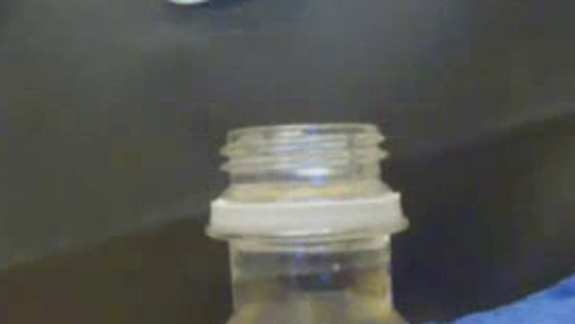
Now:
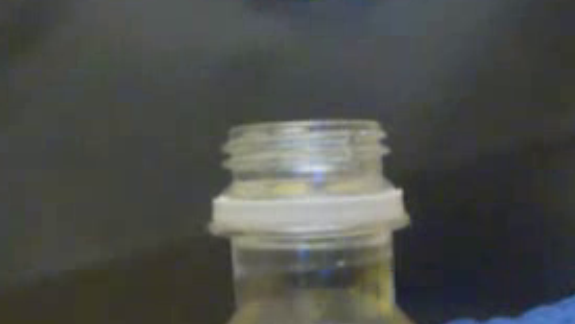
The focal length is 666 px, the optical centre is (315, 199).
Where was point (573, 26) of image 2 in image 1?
[510, 22]
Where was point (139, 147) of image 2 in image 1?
[69, 152]
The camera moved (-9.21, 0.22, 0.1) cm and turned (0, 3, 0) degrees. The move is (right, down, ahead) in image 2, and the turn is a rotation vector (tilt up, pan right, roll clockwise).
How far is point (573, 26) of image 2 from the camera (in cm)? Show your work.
In image 1: (510, 22)
Lens distortion: too large to triangulate
Depth ≈ 54.8 cm
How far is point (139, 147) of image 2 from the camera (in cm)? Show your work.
In image 1: (69, 152)
Lens distortion: too large to triangulate
Depth ≈ 51.6 cm
